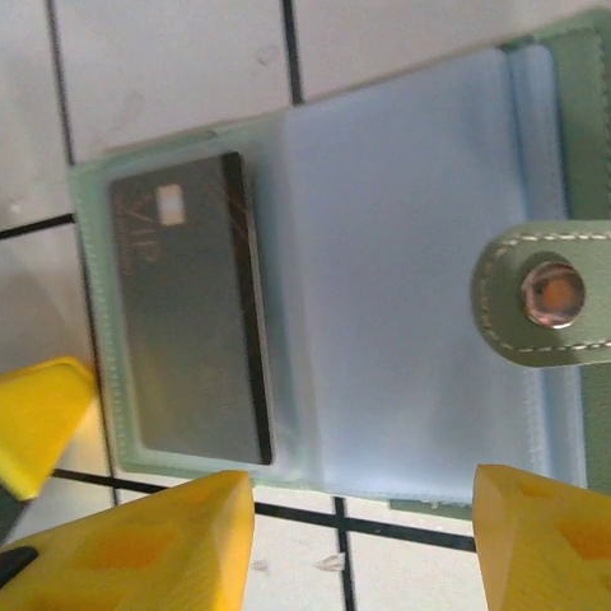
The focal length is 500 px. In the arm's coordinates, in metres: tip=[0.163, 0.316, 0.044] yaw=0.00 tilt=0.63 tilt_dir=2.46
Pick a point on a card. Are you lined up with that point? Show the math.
Card: pixel (191, 306)
Where the gripper would land if it went straight down: (417, 450)
Gap right in the image ≈ -0.067 m
Gap up in the image ≈ 0.032 m
Image right, in the arm's axes = (cos(yaw), sin(yaw)) = (cos(0.00), sin(0.00)) = (1.000, 0.000)
Image up, in the arm's axes = (-sin(yaw), cos(yaw)) = (0.000, 1.000)
Move = gap right × image right + gap up × image up = -0.067 × (1.000, 0.000) + 0.032 × (0.000, 1.000) = (-0.067, 0.032) m
Target = tip + move = (0.163, 0.316) + (-0.067, 0.032) = (0.096, 0.348) m
Length of the move = √((-0.067)² + 0.032²) = 0.074 m
Lined up (within 0.02 m)? 0.074 ≥ 0.02, so no
